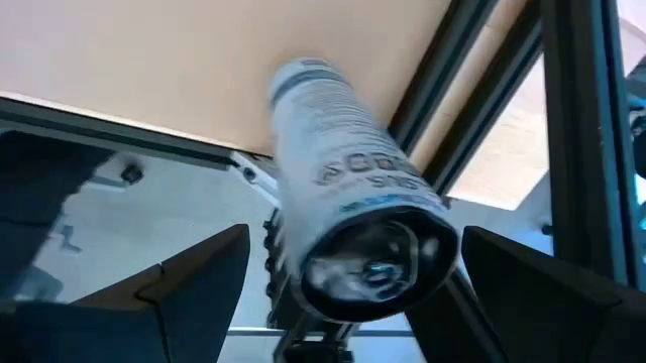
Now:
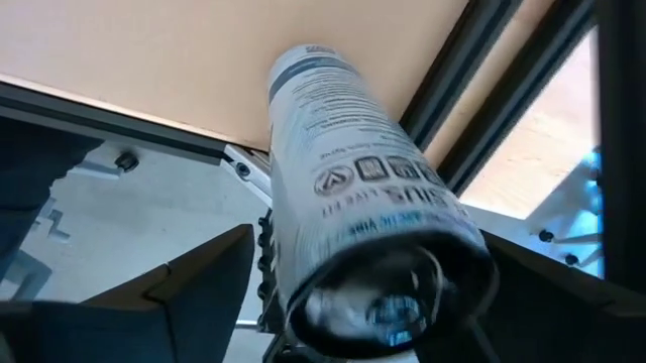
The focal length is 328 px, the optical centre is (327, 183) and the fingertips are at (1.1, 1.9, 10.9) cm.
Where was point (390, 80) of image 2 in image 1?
[378, 87]
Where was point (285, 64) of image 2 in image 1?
[284, 76]
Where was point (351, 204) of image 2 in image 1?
[342, 190]
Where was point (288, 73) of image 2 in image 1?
[287, 84]
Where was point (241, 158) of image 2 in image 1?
[248, 163]
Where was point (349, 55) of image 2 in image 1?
[341, 67]
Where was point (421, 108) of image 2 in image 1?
[407, 112]
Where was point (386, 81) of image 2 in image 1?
[374, 88]
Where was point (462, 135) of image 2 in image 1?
[448, 135]
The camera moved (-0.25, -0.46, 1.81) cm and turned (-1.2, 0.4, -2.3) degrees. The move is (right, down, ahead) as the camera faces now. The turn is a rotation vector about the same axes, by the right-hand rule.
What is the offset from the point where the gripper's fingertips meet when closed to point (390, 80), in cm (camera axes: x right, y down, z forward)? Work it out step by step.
Match in image 1: (378, 87)
Lens distortion: small, but the shift is too small to rely on once the turn is undone
Depth by eye ≈ 17.6 cm
Right of the camera = (x − centre x) × depth ÷ focal length = (390 − 327) × 17.6 ÷ 328 = 3.4 cm
Down from the camera = (y − centre y) × depth ÷ focal length = (80 − 183) × 17.6 ÷ 328 = -5.5 cm
From the fingertips = (right, down, depth) − fingertips = (3.4, -5.5, 17.6) − (1.1, 1.9, 10.9) = (2.3, -7.4, 6.7) cm
Between the fingers? no
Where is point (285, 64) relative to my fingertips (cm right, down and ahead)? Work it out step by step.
Match in image 1: (284, 76)
Lens distortion: small
With the camera's turn undone = (284, 76) rotated by (1.2, -0.4, 2.3) degrees = (286, 67)
Parallax in y = 67 − 64 = 3 px, too small to triangulate
Depth by eye ≈ 14.9 cm
Right of the camera = (x − centre x) × depth ÷ focal length = (285 − 327) × 14.9 ÷ 328 = -1.9 cm
Down from the camera = (y − centre y) × depth ÷ focal length = (64 − 183) × 14.9 ÷ 328 = -5.4 cm
From the fingertips = (right, down, depth) − fingertips = (-1.9, -5.4, 14.9) − (1.1, 1.9, 10.9) = (-3.0, -7.3, 4.0) cm
Between the fingers? no
